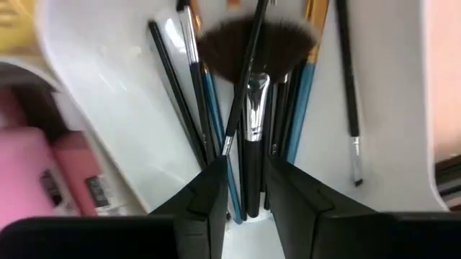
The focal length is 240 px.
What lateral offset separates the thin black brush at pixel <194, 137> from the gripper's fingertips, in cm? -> Around 3.5 centimetres to the left.
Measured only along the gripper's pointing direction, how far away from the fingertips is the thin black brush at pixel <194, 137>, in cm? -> Estimated 6.0 centimetres.
